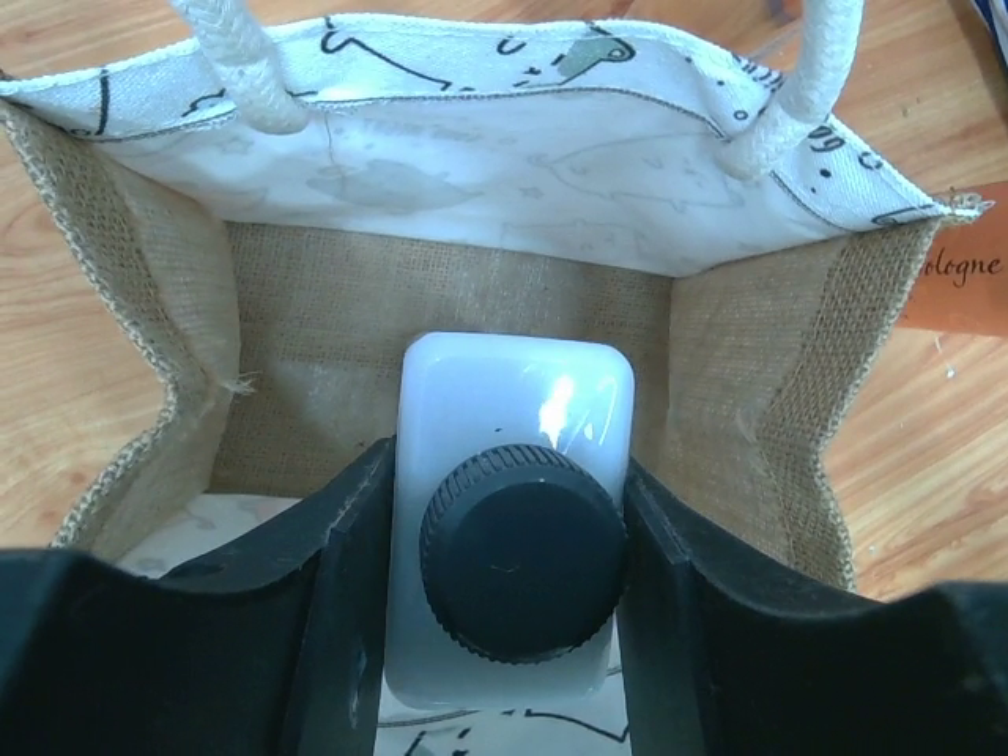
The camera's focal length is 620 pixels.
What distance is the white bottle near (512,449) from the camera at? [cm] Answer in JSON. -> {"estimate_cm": 10.8}
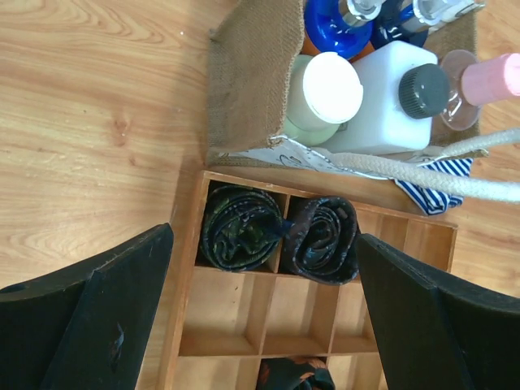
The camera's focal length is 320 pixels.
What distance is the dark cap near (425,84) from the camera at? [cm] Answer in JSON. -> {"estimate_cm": 20.8}
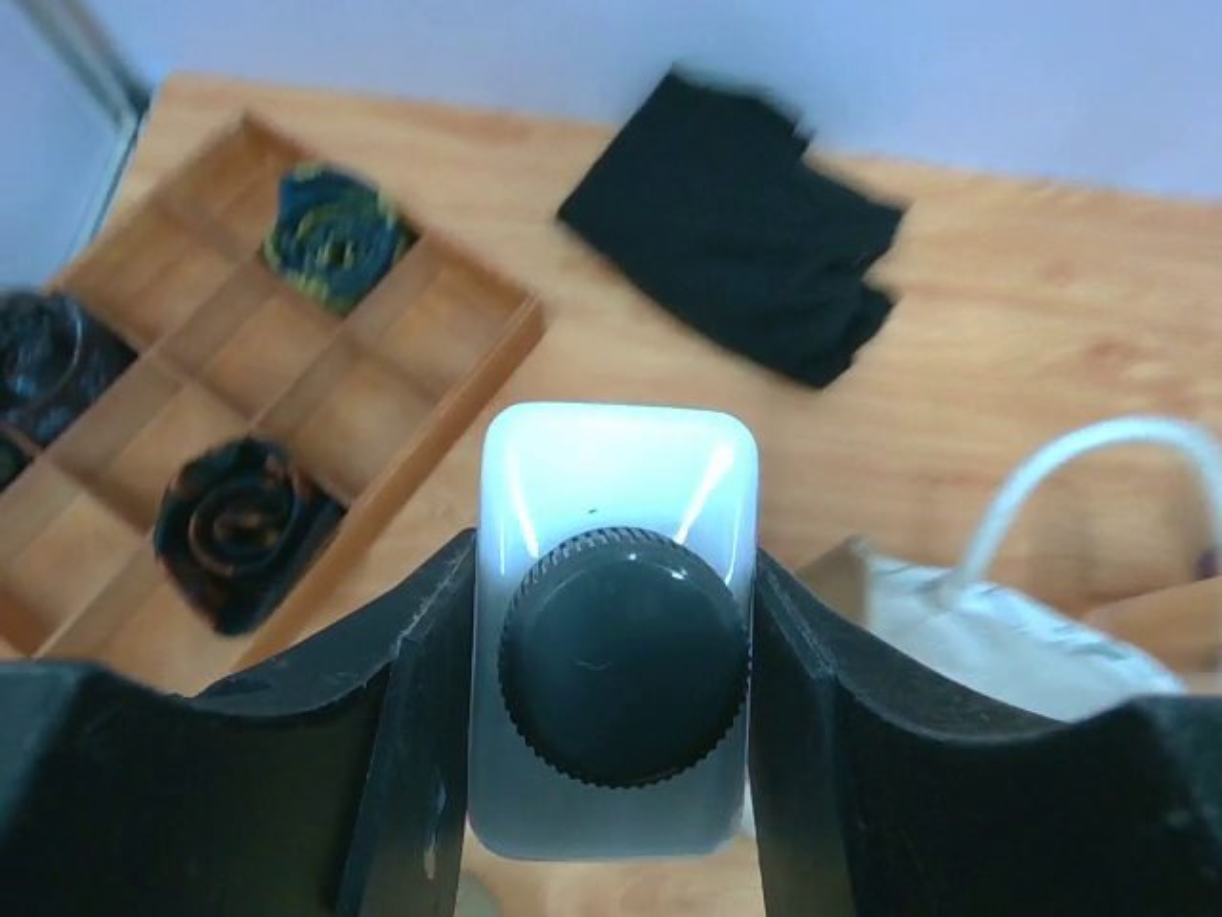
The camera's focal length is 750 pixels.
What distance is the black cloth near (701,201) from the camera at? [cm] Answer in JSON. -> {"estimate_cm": 50.6}
